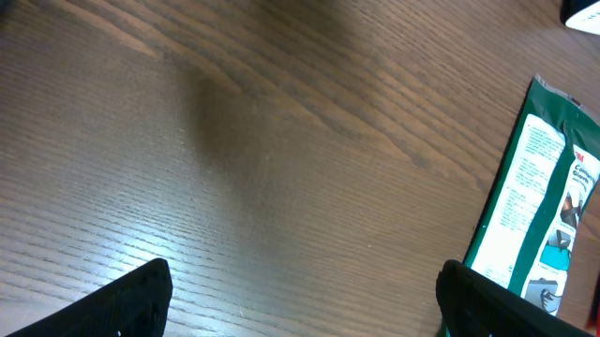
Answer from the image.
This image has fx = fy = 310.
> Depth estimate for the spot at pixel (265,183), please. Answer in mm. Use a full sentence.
From the lens, the spot at pixel (265,183) is about 240mm away.
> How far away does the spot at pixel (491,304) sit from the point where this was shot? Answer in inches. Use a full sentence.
The spot at pixel (491,304) appears at a camera distance of 2.7in.
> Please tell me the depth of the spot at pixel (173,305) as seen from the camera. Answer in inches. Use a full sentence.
The estimated depth of the spot at pixel (173,305) from the camera is 8.8in.
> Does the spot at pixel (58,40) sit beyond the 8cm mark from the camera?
yep
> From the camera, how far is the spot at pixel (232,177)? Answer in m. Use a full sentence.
The z-distance from the camera to the spot at pixel (232,177) is 0.232m.
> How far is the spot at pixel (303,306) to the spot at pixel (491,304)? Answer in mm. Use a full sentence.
The straight-line distance between the spot at pixel (303,306) and the spot at pixel (491,304) is 210mm.
